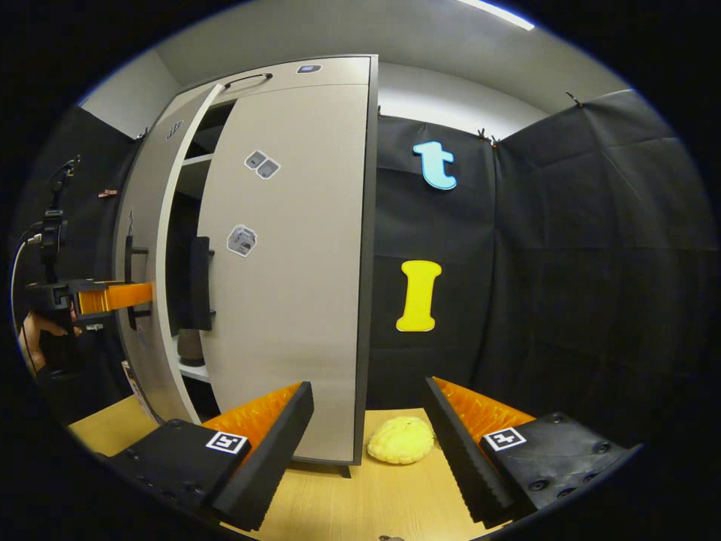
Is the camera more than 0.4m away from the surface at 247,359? no
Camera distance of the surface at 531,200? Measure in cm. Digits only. 74.4
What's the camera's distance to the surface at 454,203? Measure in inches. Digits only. 36.3
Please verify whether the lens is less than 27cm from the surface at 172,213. no
